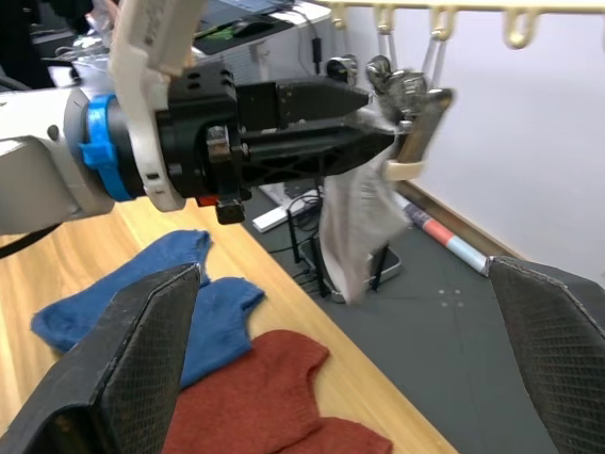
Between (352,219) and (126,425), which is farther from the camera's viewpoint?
(352,219)

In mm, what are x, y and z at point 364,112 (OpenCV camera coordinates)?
(32, -58, 211)

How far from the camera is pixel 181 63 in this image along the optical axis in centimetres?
17.3

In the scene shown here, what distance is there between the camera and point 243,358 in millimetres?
335

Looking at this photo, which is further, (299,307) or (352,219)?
(299,307)

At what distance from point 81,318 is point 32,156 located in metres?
0.234

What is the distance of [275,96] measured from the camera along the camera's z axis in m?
0.227

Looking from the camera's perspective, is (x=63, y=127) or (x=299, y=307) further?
(x=299, y=307)

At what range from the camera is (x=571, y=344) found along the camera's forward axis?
71 mm

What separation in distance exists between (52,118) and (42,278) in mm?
309

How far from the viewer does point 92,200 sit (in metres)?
0.198

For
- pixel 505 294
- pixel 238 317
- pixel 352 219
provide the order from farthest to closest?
pixel 238 317 > pixel 352 219 > pixel 505 294

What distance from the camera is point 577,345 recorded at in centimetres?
6.9

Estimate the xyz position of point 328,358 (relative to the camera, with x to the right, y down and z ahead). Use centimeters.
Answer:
(2.1, 10.4, 32.8)

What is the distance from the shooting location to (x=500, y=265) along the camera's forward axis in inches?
3.96

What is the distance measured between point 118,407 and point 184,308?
1.33 inches

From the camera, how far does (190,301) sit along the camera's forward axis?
0.324ft

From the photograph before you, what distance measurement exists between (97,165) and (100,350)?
146 mm

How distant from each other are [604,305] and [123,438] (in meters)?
0.082

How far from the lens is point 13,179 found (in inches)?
6.86

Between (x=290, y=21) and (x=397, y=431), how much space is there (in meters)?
1.000

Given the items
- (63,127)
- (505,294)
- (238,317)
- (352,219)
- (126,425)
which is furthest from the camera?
(238,317)

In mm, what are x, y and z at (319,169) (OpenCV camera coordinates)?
(8, -27, 199)
